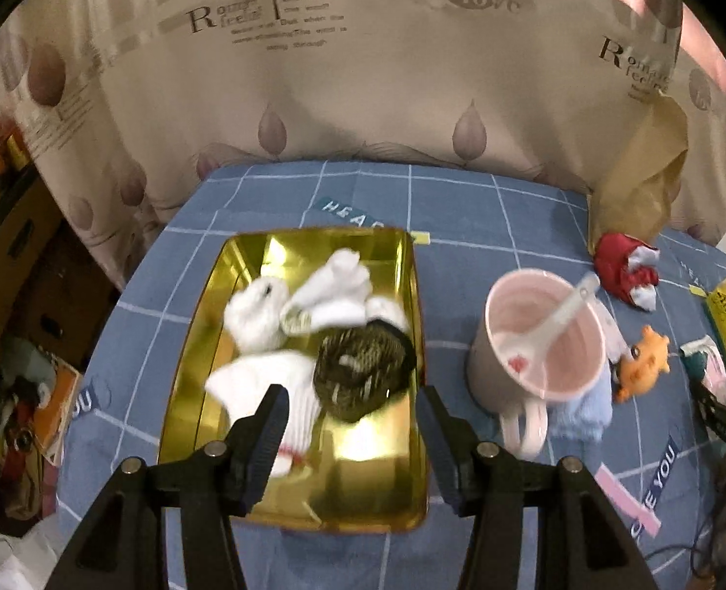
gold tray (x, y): [371, 447]
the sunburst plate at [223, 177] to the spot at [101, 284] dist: Not in view.
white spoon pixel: [567, 311]
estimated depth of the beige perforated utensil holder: Beige perforated utensil holder not found.
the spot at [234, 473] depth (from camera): 6.4 cm.
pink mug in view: Yes.
